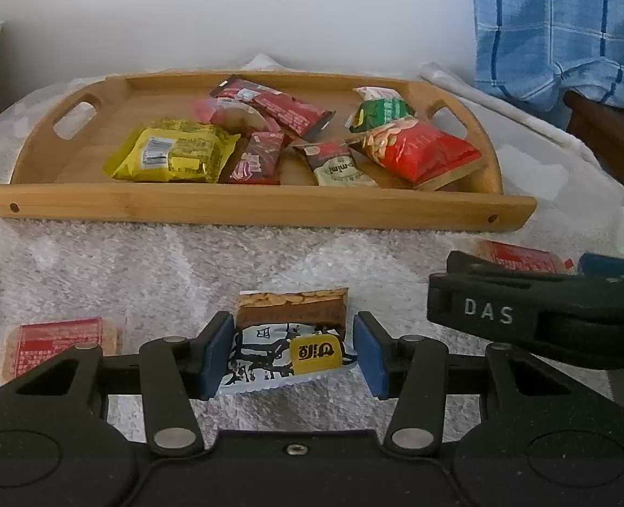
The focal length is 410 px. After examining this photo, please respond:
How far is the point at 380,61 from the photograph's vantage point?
626 mm

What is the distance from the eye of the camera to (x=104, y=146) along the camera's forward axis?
29.8 centimetres

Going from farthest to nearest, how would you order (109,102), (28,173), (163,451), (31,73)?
(31,73)
(109,102)
(28,173)
(163,451)

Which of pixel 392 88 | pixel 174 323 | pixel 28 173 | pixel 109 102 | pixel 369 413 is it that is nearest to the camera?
pixel 369 413

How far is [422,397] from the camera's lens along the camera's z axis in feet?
0.249

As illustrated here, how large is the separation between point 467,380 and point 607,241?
0.258 metres

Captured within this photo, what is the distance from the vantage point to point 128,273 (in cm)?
20.9

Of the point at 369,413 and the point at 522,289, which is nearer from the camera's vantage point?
the point at 522,289

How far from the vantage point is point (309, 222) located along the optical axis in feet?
0.790

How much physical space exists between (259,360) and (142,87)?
1.280 ft

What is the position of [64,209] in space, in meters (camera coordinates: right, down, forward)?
(-0.158, -0.026, 0.224)

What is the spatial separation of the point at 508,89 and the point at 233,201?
0.516 meters

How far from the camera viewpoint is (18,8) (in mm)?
465

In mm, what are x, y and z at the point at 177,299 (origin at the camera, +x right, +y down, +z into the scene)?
(-69, 24, 200)

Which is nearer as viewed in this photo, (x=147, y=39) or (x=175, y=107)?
(x=175, y=107)

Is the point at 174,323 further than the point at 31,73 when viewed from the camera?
No

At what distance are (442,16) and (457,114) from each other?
384 mm

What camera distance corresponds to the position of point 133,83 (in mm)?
402

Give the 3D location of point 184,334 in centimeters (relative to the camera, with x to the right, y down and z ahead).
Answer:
(-6.0, 4.0, 18.6)

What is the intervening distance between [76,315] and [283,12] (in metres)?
0.565

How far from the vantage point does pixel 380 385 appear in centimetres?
10.4

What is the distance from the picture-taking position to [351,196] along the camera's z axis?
0.230 metres

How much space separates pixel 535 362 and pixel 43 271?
0.243 m
